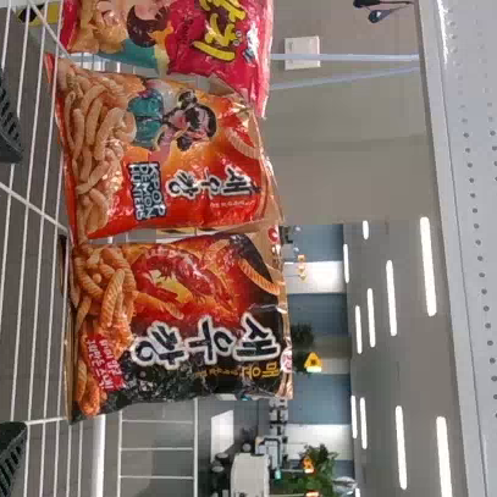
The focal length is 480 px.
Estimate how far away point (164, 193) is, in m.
0.448
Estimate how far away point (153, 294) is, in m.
0.421
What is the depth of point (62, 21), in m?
0.436
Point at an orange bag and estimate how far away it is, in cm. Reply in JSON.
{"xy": [163, 153], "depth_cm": 44.3}
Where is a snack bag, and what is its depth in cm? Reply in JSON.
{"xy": [182, 320], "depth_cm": 42.4}
